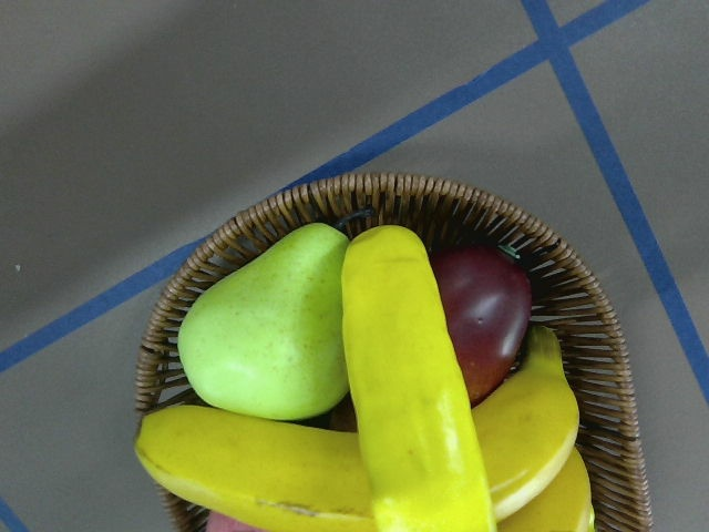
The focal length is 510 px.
The woven basket at (597, 321) has a depth from the camera of 9.0 in.
Between point (622, 231) and the red apple at (487, 310), the greater distance from the camera belongs to point (622, 231).
The distance from the camera to the green pear at (267, 334) is 7.2 in.
The distance between the camera and point (537, 388) comes out to 7.8 in.
